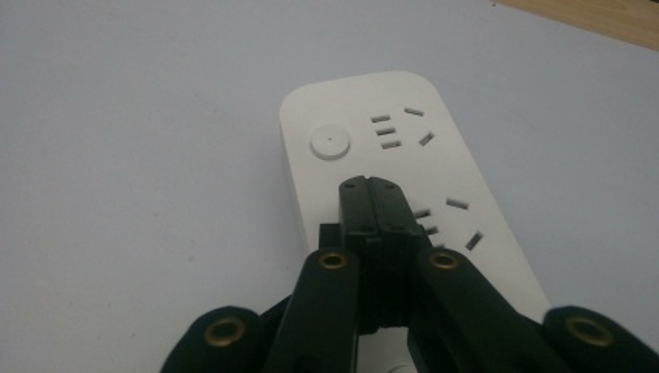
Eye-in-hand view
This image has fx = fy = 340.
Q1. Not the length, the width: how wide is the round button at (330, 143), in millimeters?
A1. 14mm

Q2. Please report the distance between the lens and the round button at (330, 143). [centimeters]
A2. 12.3cm

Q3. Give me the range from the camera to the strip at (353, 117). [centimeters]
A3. 13.1cm

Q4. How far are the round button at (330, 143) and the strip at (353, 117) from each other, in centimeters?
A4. 1.7cm

